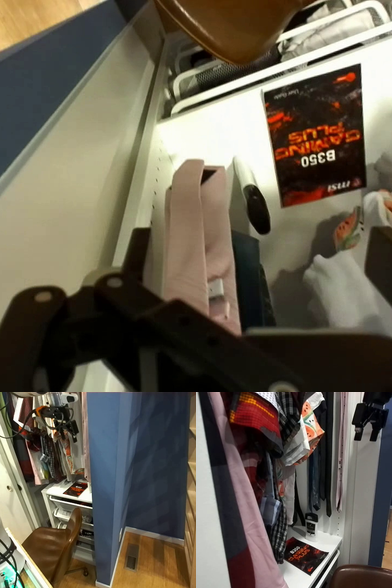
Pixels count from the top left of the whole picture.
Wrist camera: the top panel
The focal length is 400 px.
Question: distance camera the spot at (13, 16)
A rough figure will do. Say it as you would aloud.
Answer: one hundred thirty-seven centimetres

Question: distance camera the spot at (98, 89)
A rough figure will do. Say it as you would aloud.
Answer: fifty-one centimetres

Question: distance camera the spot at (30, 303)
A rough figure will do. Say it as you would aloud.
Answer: ten centimetres

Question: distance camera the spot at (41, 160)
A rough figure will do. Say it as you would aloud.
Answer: thirty-one centimetres

